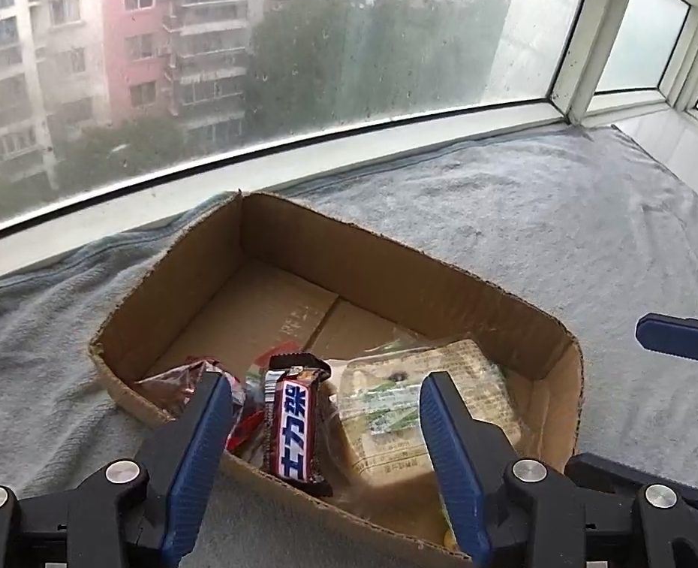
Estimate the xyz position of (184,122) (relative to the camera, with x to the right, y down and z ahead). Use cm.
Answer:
(-13.6, -13.3, 34.9)

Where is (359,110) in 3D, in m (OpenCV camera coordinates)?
(0.012, -0.180, 0.458)

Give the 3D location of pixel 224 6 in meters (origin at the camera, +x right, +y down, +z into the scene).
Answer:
(-0.093, -0.210, 0.297)

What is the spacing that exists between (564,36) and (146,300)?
68.0 cm

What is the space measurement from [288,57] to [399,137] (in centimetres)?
17.0

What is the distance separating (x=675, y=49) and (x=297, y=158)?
3.841 feet

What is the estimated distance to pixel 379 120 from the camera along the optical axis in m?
0.484

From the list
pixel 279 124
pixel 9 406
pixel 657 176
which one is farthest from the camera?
pixel 657 176

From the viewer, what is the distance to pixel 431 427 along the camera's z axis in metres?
0.108

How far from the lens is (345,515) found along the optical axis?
179 millimetres

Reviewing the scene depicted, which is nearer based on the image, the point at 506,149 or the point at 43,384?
the point at 43,384

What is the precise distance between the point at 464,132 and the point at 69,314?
471 mm

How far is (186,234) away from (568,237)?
37.8cm

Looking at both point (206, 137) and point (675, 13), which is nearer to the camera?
point (206, 137)

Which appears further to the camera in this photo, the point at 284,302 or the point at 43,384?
the point at 284,302

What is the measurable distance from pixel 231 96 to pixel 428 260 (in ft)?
0.711

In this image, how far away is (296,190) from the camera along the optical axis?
0.416 metres

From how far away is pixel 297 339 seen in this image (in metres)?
0.305

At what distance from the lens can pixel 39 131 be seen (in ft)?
0.889

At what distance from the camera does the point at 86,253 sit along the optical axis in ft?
1.027

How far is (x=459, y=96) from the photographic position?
0.540 m

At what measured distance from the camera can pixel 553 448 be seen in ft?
0.767

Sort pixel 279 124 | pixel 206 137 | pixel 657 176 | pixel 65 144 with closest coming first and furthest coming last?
pixel 65 144 < pixel 206 137 < pixel 279 124 < pixel 657 176
